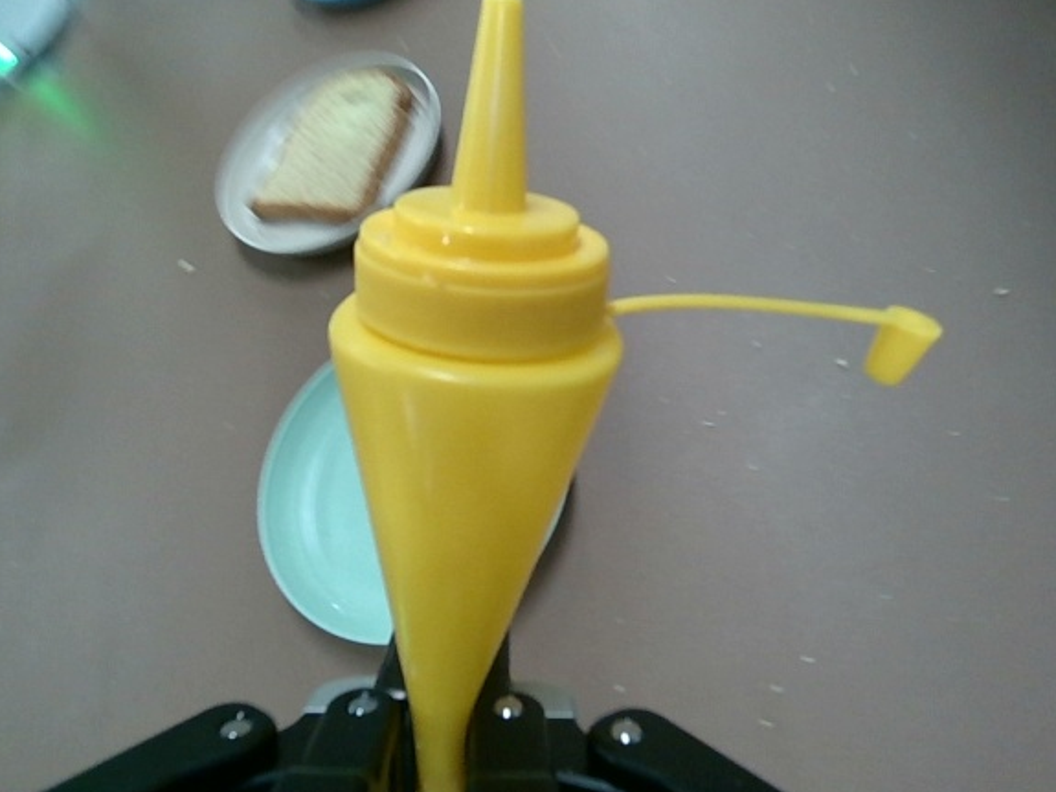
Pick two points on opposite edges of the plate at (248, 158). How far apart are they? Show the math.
True span: about 20.0 cm
Edges: (233, 234), (421, 72)
Span in pixels = sqrt((421 - 233)^2 + (234 - 72)^2) = 248 px
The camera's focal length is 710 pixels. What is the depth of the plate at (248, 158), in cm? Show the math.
Depth = focal length * true span / span in pixels = 710 * 20.0 / 248 = 57.3 cm
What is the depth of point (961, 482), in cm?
33.8
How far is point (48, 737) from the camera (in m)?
0.448
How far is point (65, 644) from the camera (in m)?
0.476
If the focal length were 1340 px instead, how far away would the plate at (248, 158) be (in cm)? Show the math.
Depth = focal length * true span / span in pixels = 1340 * 20.0 / 248 = 108.1 cm
